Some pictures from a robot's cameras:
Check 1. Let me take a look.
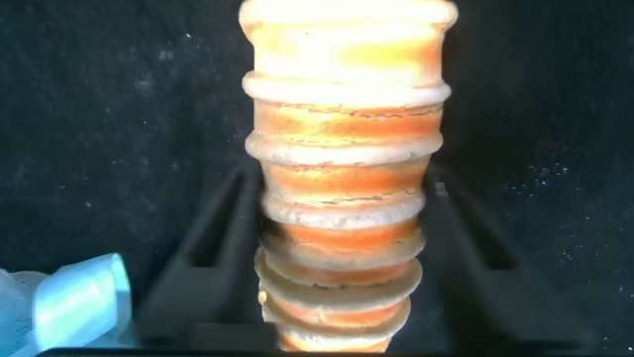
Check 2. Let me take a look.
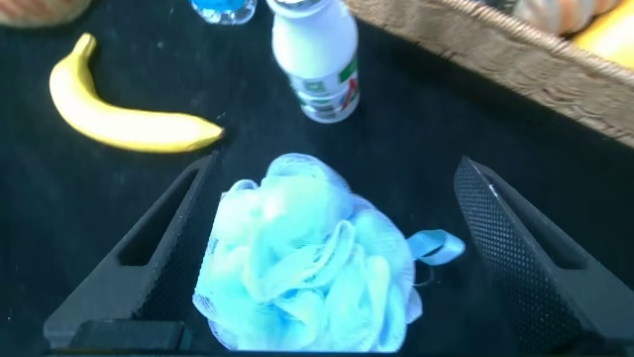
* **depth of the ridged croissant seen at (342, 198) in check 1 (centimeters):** 10.3
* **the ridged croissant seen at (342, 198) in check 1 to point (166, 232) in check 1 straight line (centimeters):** 7.9
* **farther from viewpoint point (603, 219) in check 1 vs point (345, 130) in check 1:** point (603, 219) in check 1
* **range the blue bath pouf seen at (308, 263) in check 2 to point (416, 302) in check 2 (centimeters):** 8.0
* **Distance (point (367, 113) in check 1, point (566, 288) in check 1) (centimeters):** 13.3
